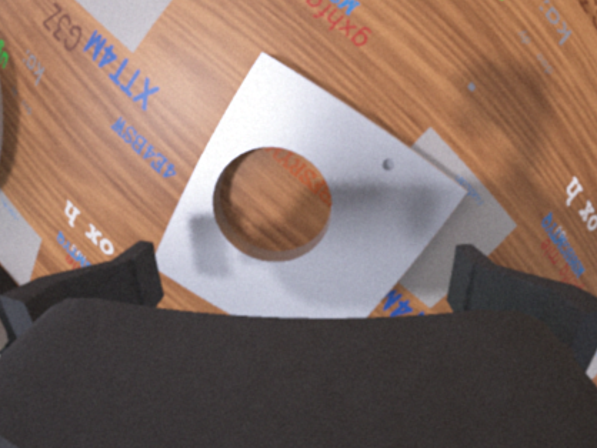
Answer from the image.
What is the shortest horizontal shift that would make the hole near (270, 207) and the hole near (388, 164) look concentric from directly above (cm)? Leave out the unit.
5
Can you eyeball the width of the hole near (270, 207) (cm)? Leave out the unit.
5
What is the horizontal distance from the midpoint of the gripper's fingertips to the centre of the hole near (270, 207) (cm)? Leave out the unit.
2
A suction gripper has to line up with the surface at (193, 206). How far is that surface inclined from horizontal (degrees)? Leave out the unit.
0
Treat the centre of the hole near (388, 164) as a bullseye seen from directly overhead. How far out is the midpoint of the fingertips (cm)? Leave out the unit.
5
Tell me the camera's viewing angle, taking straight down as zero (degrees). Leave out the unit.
22
